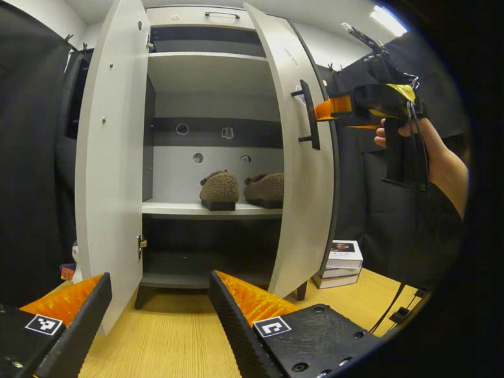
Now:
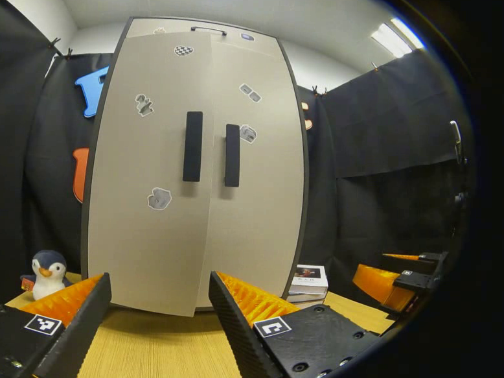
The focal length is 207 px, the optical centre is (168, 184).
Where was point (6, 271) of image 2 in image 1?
[44, 263]
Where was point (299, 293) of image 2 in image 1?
[335, 267]
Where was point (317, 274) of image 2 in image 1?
[351, 248]
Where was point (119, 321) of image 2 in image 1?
[162, 303]
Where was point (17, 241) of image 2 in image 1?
[53, 235]
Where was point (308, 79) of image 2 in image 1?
[325, 57]
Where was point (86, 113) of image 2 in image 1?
hidden
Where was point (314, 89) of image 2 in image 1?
[330, 66]
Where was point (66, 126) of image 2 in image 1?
hidden
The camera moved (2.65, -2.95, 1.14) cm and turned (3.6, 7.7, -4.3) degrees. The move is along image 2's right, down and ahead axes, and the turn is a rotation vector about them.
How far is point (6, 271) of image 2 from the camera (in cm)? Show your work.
Same point in image 1: (44, 263)
Lens distortion: too large to triangulate
Depth by eye ~ 64.3 cm
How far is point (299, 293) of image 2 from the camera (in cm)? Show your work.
Same point in image 1: (335, 267)
Lens distortion: too large to triangulate
Depth by eye ~ 50.7 cm
